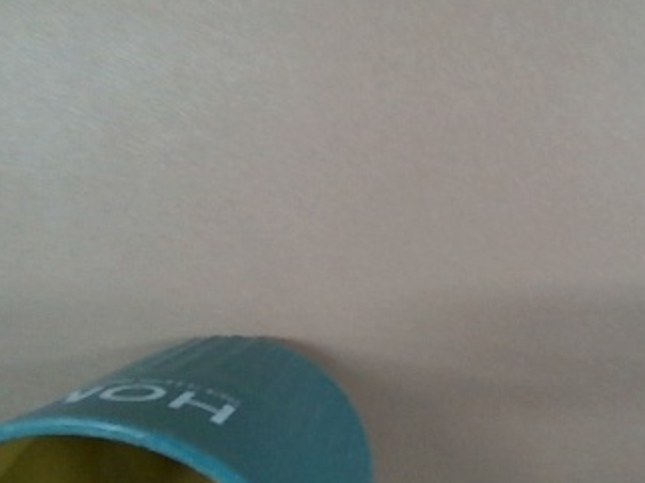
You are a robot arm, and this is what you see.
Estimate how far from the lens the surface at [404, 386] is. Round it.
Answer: ~21 cm.
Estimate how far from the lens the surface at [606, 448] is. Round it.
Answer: ~21 cm.
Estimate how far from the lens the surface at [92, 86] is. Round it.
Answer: ~22 cm.
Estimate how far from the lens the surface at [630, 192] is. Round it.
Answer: ~20 cm.
